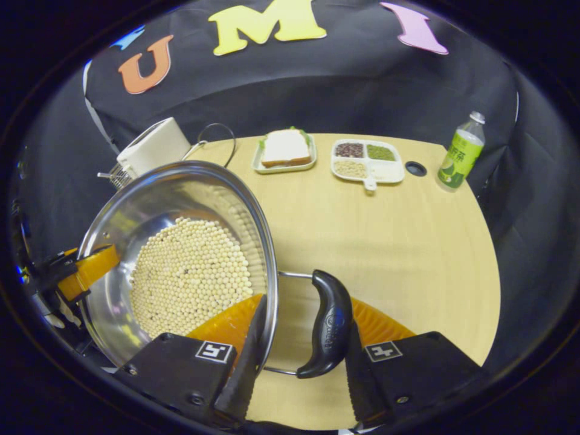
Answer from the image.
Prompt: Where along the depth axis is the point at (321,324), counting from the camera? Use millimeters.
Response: 95 millimeters

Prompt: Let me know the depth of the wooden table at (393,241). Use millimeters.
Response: 283 millimeters

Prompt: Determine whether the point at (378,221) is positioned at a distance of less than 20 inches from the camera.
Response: yes

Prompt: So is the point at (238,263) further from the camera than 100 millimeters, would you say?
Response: yes

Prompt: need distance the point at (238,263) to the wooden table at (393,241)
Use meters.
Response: 0.239 meters

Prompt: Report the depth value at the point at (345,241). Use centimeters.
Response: 30.2 centimeters

